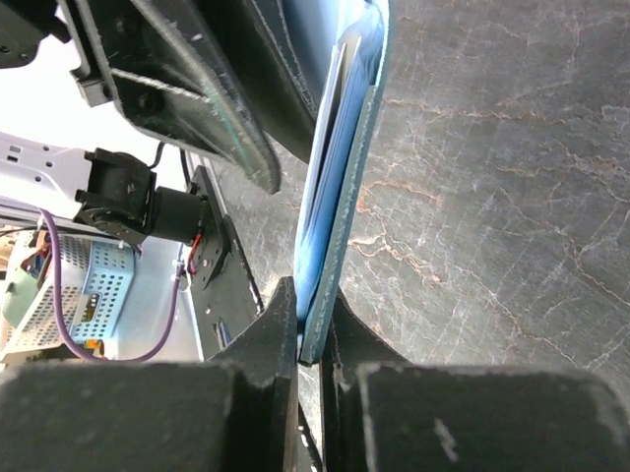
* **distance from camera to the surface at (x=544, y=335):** 17.2 cm.
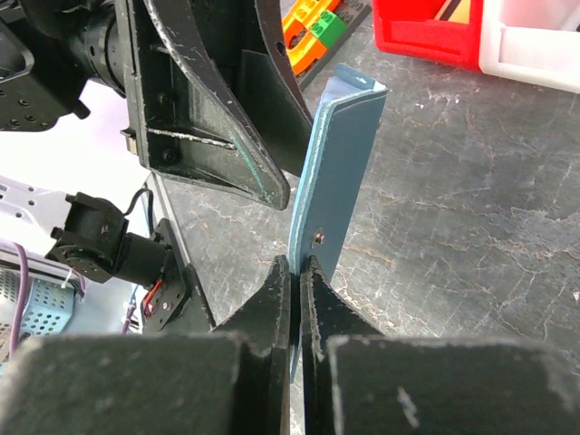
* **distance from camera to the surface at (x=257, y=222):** 43.4 cm.
